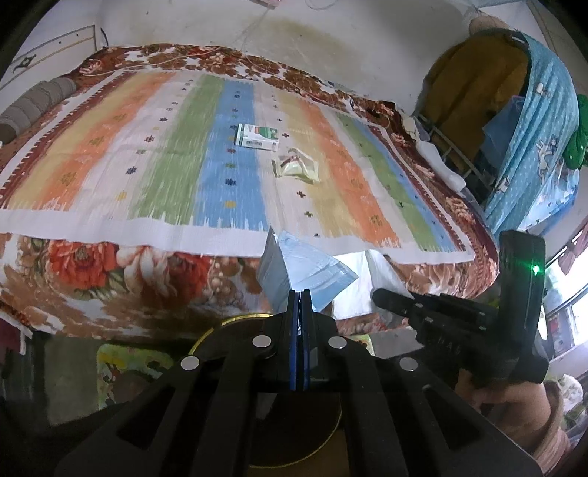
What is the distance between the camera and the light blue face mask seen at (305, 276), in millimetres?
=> approx. 148 millimetres
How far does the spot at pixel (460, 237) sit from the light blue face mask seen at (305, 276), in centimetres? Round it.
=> approx. 77 centimetres
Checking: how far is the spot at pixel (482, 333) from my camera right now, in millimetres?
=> approx. 110 millimetres
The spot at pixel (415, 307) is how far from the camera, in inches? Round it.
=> approx. 6 inches
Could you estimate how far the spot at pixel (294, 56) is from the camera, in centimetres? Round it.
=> approx. 97 centimetres
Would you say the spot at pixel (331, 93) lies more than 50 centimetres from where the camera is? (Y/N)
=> Y
